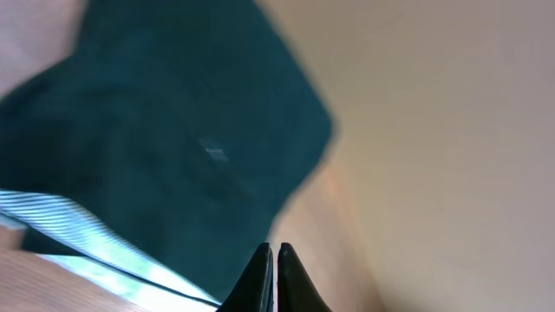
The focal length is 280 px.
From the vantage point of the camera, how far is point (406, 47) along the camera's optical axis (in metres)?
0.296

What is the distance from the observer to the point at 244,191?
1.015ft

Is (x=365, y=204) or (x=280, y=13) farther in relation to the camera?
(x=365, y=204)

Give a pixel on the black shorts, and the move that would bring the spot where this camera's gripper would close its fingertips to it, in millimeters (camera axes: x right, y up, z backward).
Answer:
(174, 147), offset (-89, 42, -150)

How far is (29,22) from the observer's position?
18.4 centimetres

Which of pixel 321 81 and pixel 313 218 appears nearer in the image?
pixel 321 81

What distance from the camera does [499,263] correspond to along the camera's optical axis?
492mm

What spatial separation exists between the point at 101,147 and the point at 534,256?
59.6 cm

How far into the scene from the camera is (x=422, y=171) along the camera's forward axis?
0.422m

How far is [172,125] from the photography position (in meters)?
0.242

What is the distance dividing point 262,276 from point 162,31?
23.0 centimetres

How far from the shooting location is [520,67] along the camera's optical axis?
25.4 centimetres

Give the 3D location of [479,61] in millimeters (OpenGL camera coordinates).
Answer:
(195, 92, -270)

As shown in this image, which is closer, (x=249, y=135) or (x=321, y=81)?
(x=249, y=135)

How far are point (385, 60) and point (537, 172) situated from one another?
22.1 centimetres

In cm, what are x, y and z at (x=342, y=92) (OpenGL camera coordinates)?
(8.8, 8.9, -38.8)

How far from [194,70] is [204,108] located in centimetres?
3.5

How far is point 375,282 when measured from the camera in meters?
0.903
